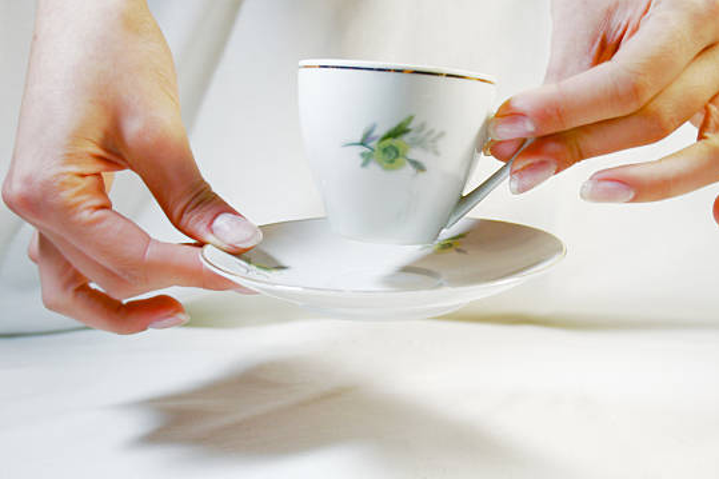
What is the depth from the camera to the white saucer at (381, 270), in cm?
38.8
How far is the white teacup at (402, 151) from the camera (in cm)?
37.0
